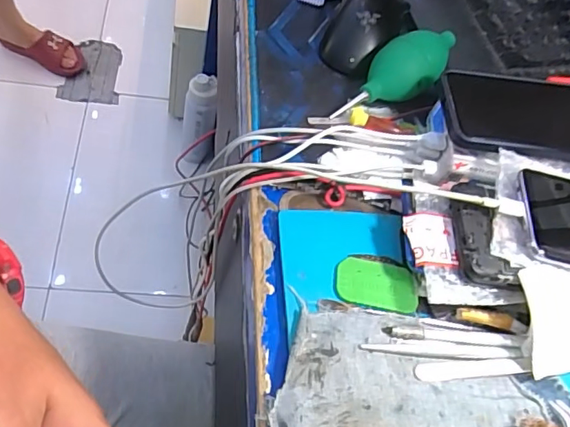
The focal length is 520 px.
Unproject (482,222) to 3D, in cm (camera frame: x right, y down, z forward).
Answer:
(12.9, 0.6, 35.5)

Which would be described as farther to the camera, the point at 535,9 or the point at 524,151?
the point at 535,9

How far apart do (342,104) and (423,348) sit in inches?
8.43

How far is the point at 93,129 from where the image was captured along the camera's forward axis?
4.991 feet

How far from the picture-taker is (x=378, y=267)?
37.4cm

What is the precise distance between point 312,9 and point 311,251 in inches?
11.13

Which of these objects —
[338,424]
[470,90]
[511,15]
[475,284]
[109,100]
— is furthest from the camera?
[109,100]

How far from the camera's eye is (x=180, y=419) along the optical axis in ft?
1.746

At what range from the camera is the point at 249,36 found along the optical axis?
498 millimetres

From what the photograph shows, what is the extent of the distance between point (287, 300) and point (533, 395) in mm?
169

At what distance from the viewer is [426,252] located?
1.159ft

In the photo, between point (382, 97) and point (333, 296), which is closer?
point (333, 296)

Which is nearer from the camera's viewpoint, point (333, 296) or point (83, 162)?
point (333, 296)

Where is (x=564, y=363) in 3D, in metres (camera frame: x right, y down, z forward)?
(0.177, 0.097, 0.347)

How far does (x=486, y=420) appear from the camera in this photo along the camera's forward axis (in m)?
0.333

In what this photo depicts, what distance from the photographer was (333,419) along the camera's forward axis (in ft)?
1.024

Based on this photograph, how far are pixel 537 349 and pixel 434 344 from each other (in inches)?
2.47

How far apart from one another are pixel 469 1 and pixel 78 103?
3.956 feet

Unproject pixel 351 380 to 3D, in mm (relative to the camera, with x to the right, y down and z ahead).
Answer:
(41, 104, 327)

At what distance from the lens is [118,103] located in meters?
1.483

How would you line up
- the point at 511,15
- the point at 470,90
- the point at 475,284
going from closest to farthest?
1. the point at 475,284
2. the point at 470,90
3. the point at 511,15

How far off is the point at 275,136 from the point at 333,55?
0.125 metres

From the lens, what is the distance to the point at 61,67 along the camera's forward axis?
1.494 m
